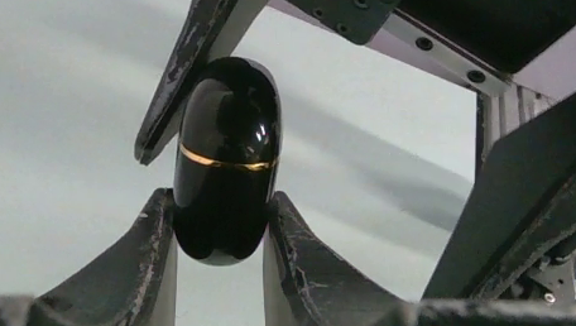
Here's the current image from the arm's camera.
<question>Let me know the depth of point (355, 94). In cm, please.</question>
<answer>~71.8 cm.</answer>
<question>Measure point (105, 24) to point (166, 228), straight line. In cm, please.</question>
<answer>~60.6 cm.</answer>
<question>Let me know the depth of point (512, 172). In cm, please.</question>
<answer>~16.0 cm.</answer>
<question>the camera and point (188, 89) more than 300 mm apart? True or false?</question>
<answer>False.</answer>
